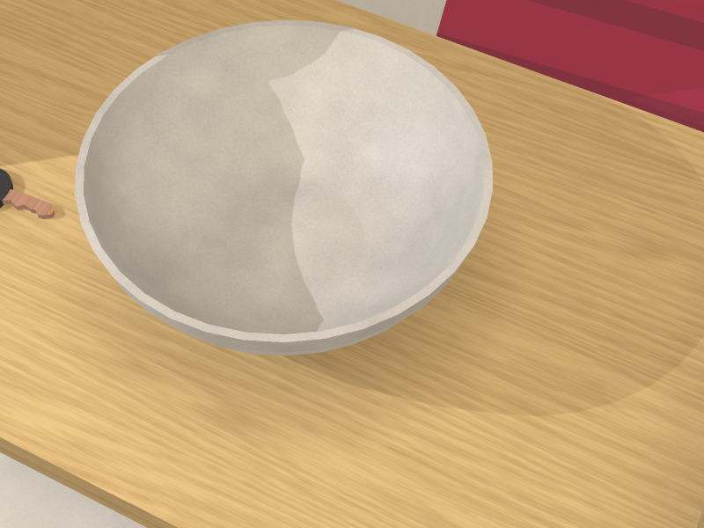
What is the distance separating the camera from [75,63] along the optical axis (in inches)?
19.88

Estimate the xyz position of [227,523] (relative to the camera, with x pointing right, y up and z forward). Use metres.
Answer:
(-0.042, -0.087, 0.383)

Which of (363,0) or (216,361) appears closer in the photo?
(216,361)

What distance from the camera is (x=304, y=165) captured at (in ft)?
1.531

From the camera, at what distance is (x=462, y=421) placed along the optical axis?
406 millimetres

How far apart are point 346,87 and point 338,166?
0.105 ft

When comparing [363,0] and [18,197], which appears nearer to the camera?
[18,197]

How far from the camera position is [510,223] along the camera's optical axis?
45.8 centimetres

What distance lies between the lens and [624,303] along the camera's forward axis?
43.6cm

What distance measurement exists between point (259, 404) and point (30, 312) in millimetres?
96

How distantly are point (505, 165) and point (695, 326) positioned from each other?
0.335 ft

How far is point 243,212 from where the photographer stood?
45.3cm

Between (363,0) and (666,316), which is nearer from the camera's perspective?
(666,316)

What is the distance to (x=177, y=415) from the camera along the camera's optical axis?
40.5 centimetres

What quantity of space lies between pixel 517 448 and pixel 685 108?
0.663ft

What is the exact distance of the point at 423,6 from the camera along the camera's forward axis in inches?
21.81

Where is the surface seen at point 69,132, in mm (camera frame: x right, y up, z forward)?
(-119, 56, 482)
